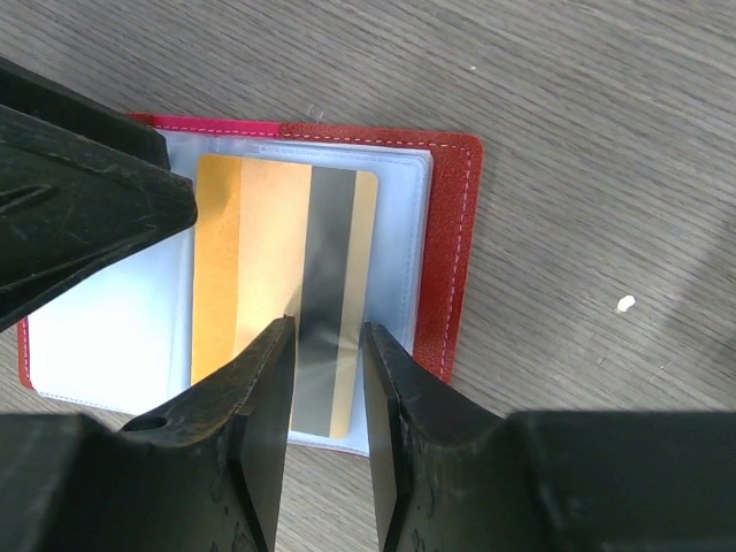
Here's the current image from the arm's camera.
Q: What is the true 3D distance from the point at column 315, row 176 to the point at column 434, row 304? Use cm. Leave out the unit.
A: 5.1
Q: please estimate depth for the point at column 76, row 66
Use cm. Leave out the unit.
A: 15.9
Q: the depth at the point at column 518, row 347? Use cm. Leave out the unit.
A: 15.1
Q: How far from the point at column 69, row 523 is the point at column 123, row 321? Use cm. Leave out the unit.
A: 14.6
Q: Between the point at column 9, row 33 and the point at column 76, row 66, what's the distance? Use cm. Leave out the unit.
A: 2.8
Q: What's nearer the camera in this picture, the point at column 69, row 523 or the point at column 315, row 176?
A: point at column 69, row 523
